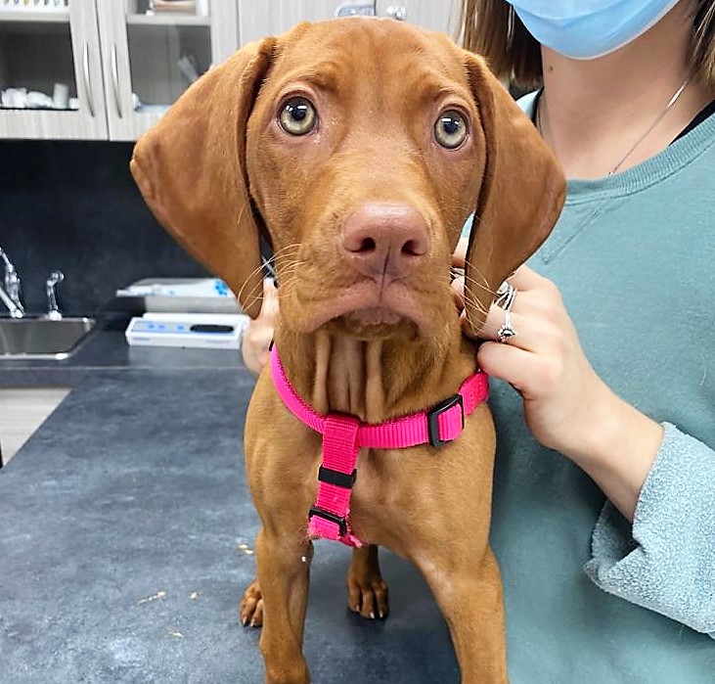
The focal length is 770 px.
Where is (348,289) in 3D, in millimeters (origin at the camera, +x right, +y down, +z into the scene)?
(-7, -43, 632)

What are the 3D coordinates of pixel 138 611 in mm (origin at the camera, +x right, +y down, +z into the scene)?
(-296, 364, 1039)

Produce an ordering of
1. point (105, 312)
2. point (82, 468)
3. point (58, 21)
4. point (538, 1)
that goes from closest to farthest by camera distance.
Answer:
1. point (538, 1)
2. point (82, 468)
3. point (58, 21)
4. point (105, 312)

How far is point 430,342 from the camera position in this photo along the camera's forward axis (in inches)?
30.9

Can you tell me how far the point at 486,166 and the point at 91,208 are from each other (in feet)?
7.57

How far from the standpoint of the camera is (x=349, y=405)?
2.73ft

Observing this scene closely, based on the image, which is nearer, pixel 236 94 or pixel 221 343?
pixel 236 94

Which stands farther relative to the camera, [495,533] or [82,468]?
[82,468]

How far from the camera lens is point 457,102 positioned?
72 cm

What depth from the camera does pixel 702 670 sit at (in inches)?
33.0

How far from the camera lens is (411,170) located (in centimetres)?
68

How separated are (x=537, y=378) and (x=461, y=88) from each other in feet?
0.97

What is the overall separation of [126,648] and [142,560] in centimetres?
20

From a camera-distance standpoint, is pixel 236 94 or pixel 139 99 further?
pixel 139 99

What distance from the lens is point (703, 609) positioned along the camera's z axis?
0.78m

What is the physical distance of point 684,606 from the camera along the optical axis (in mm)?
776

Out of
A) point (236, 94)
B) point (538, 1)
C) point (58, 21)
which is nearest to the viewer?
point (236, 94)

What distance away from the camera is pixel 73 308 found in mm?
2855

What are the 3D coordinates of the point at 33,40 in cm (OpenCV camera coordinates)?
(-98, -91, 232)

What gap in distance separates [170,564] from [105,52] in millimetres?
1650

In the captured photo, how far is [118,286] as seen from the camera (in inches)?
112

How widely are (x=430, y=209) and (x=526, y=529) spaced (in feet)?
1.49

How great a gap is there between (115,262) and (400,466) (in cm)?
226
